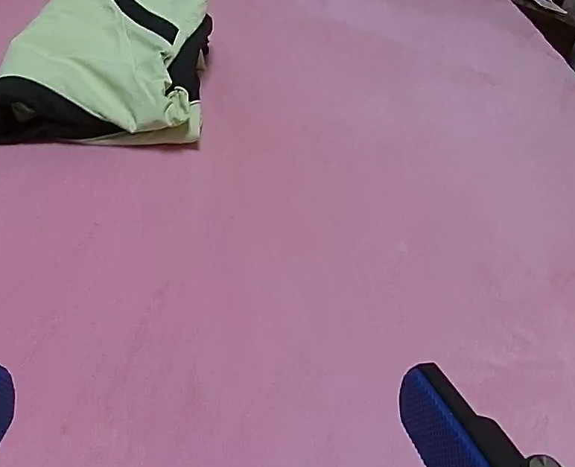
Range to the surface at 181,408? 0.317 meters.
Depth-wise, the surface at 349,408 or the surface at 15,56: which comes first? The surface at 349,408.
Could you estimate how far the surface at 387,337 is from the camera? 0.396 meters.
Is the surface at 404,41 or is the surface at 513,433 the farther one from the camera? The surface at 404,41.
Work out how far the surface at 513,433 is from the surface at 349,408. 0.164 meters.
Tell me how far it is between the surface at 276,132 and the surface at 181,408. 0.351 meters.
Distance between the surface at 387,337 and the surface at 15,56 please 0.537 meters.
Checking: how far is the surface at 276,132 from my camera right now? 0.553 meters.
